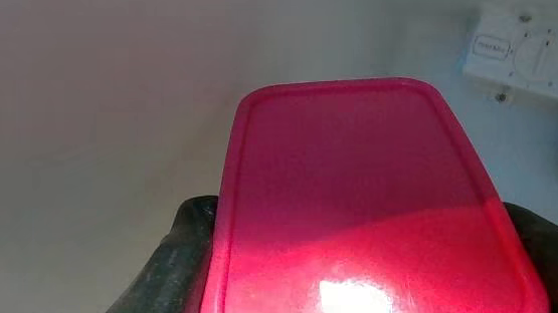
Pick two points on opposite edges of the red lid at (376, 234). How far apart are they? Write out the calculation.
True size ≈ 5.4 cm
Endpoints: (214, 245), (512, 226)
Size in pixels = √((512 − 214)² + (245 − 226)²) = 299 px
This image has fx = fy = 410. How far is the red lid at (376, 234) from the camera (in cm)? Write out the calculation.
Depth = focal length × true size / size in pixels = 410 × 5.4 / 299 = 7.4 cm
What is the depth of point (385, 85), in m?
0.11
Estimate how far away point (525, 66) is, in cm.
29.5
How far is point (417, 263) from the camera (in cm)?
7.1
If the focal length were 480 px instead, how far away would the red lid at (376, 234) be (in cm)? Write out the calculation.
Depth = focal length × true size / size in pixels = 480 × 5.4 / 299 = 8.7 cm
